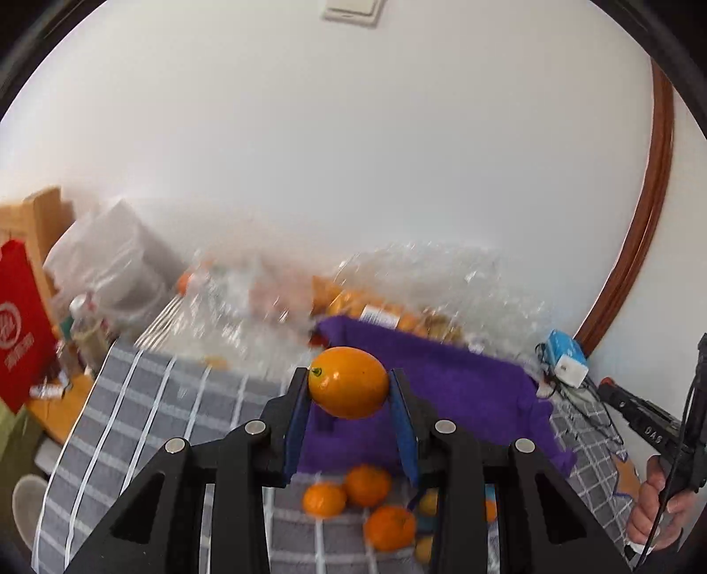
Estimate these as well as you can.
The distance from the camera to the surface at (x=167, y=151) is thirty-six centimetres.
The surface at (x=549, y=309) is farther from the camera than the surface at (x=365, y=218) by ten centimetres.
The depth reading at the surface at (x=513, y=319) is forty-seven centimetres.
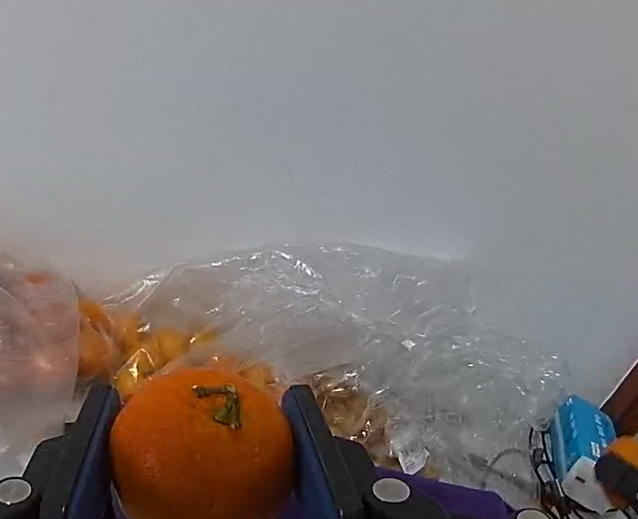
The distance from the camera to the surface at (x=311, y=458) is nine centimetres.
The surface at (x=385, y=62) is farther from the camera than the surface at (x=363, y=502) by twenty-eight centimetres.
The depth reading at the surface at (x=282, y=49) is thirty-four centimetres.
